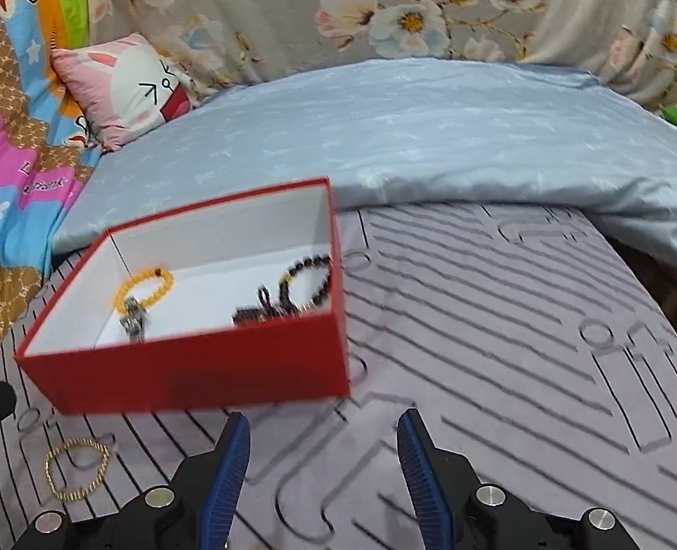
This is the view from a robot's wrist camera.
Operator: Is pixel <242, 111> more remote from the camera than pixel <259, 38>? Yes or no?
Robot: no
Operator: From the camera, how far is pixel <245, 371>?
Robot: ~0.202 metres
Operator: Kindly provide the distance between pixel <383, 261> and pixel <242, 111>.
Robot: ~0.659 metres
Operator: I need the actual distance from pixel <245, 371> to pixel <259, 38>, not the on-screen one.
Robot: ~1.079 metres
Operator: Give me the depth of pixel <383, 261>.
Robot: ~0.323 metres
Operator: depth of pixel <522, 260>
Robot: ~0.301 metres
